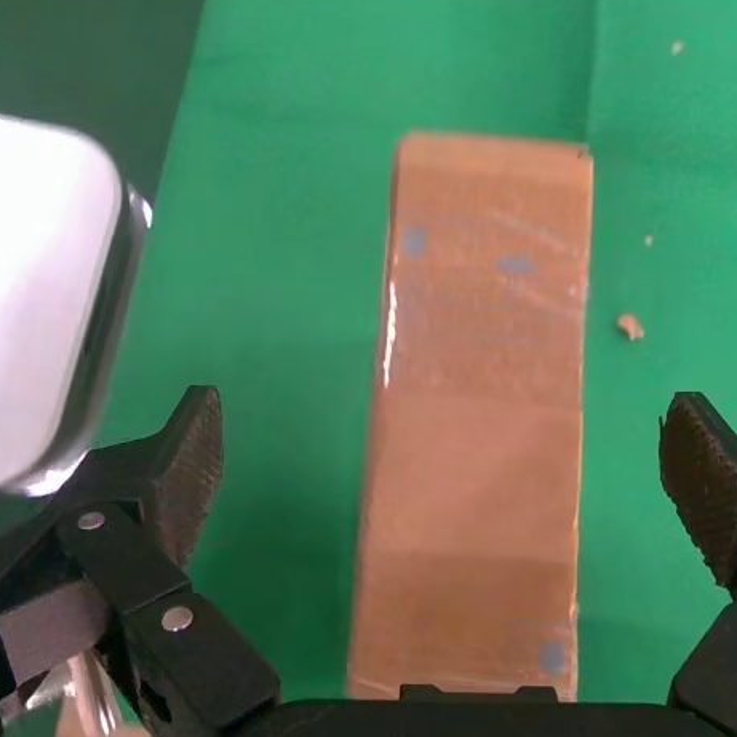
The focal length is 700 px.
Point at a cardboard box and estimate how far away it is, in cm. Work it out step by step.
Position in the image: (466, 558)
Opposite edges: (371, 415), (580, 421)
Apparent size = √((580 - 371)² + (421 - 415)²) = 209 px
True size ≈ 5.2 cm
Depth = focal length × true size / apparent size = 700 × 5.2 / 209 = 17.4 cm
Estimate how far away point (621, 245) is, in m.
0.43
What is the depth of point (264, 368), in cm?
42.1
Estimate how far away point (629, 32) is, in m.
0.46
